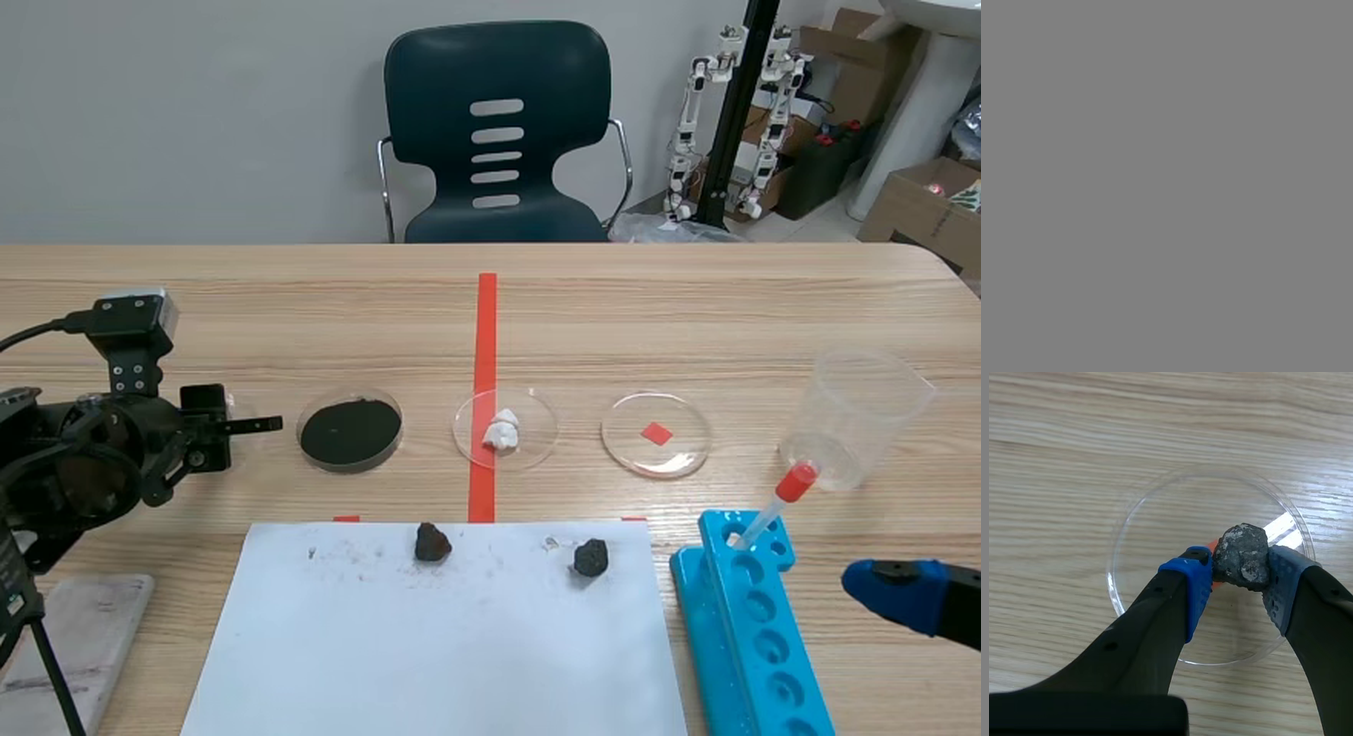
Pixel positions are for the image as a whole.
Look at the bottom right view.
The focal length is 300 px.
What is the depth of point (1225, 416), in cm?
15.7
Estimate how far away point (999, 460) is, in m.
0.153
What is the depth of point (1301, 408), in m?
0.158
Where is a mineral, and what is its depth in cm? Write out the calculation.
Location: (1242, 556)
Edges: (1241, 523), (1241, 586)
Size in pixels = 586 - 523 = 63 px
Actual size ≈ 2.9 cm
Depth = focal length × actual size / size in pixels = 300 × 2.9 / 63 = 13.8 cm
